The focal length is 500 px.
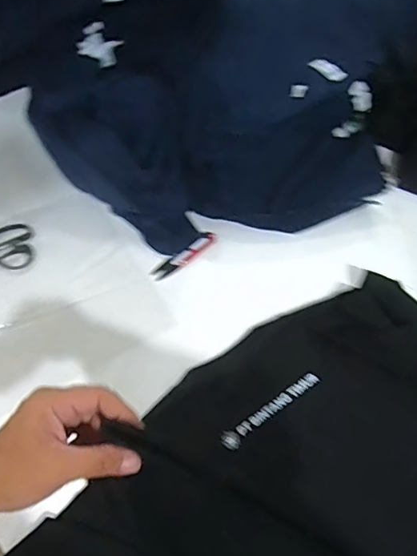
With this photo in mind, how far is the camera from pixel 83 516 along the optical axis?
1.884 ft

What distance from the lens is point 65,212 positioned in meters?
0.783

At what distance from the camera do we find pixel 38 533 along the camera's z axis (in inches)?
21.87

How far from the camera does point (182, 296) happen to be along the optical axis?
0.746m

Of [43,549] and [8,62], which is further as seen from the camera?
[8,62]

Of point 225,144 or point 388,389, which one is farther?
point 225,144

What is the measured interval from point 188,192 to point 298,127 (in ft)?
0.829

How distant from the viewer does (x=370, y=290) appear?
2.382 ft

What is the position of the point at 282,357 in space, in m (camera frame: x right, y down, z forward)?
(0.103, 0.110, 0.688)

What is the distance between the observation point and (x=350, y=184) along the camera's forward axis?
89.3 centimetres

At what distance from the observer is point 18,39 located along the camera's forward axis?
0.865 m

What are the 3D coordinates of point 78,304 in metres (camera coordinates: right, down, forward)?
(-0.190, 0.038, 0.726)

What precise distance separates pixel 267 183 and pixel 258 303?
0.720 feet

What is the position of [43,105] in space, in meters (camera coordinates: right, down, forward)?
(-0.271, -0.283, 0.821)

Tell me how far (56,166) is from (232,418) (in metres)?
0.483

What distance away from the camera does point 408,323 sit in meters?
0.721

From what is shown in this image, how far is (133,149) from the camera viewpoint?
29.41 inches

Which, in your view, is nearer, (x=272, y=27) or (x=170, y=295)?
(x=170, y=295)

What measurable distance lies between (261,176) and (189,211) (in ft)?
0.477

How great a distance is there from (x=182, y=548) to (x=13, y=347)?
0.348 meters

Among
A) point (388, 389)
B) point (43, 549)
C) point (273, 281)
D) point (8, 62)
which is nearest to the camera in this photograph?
point (43, 549)

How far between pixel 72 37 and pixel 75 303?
51.5 centimetres

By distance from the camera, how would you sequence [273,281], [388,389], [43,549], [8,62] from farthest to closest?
1. [8,62]
2. [273,281]
3. [388,389]
4. [43,549]
